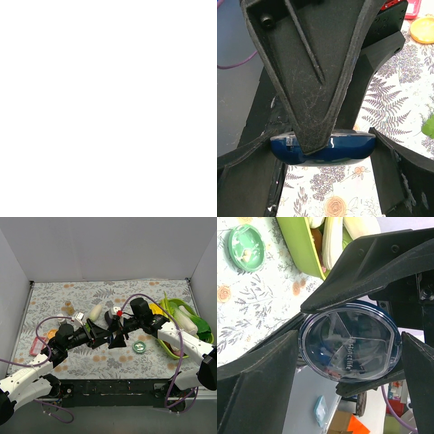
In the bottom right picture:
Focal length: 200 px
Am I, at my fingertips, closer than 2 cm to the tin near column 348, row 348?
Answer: yes
